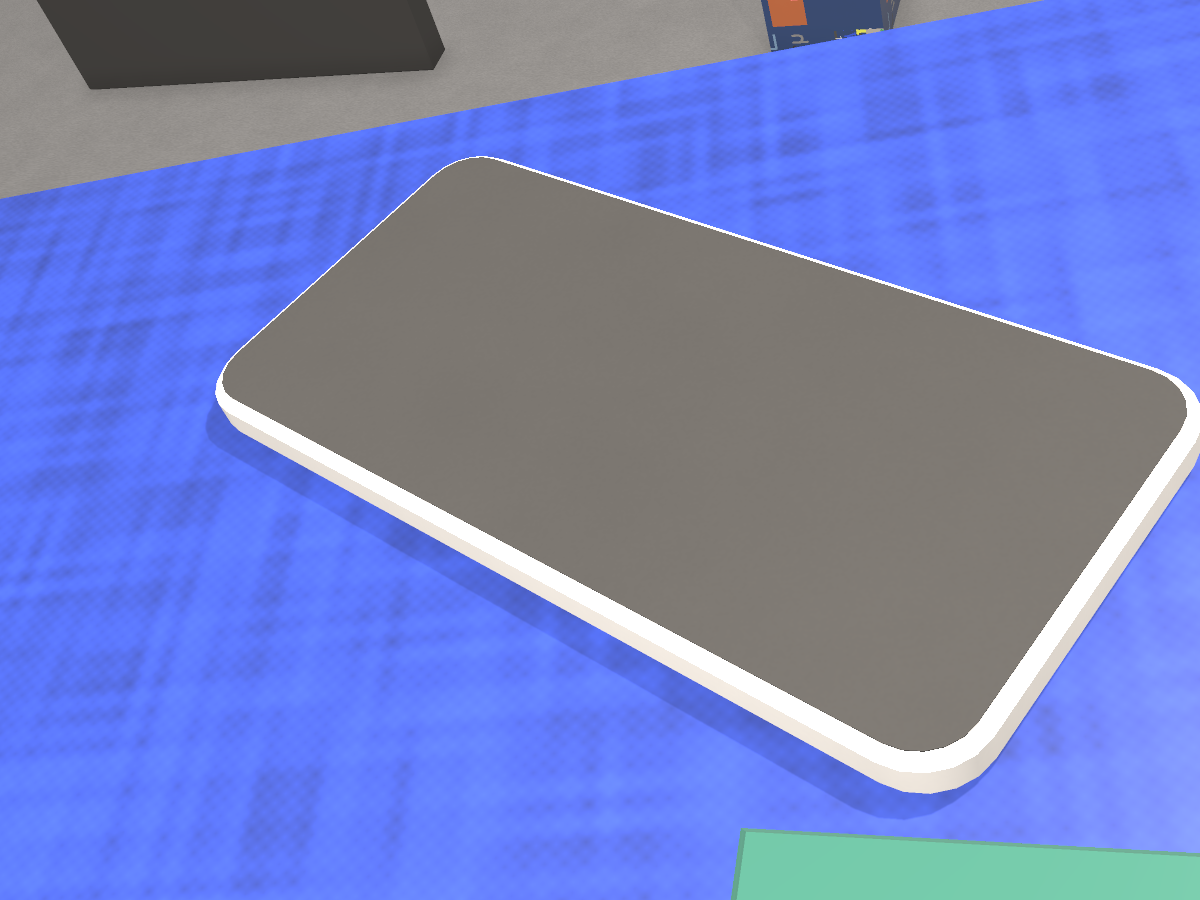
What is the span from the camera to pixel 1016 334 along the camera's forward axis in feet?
0.719

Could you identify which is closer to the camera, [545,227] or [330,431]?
[330,431]

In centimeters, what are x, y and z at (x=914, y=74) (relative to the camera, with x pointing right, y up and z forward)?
(6.0, 7.1, 28.2)

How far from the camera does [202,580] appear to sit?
0.788ft

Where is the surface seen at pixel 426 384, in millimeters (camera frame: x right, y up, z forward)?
(-29, 11, 246)

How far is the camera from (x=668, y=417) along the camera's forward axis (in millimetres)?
226

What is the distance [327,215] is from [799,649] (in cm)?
15.4

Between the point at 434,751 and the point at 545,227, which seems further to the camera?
the point at 545,227

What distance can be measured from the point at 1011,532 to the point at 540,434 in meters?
0.074

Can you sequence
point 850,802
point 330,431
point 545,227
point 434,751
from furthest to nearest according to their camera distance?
point 545,227 > point 330,431 > point 434,751 > point 850,802

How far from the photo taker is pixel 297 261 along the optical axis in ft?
0.960

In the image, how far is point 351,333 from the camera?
0.260 meters

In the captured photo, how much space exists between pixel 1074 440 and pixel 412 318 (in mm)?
114

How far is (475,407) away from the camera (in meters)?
0.239

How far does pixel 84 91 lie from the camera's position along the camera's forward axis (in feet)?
7.353

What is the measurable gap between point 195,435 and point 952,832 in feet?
0.497

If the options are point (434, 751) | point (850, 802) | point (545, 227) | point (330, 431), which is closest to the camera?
point (850, 802)

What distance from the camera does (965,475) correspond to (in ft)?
0.670

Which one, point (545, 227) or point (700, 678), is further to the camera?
point (545, 227)

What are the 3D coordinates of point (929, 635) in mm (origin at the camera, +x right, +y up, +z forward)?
(42, -24, 189)

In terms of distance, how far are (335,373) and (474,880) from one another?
97 millimetres

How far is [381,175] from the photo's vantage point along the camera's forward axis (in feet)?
1.001

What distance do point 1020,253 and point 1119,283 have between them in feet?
0.057
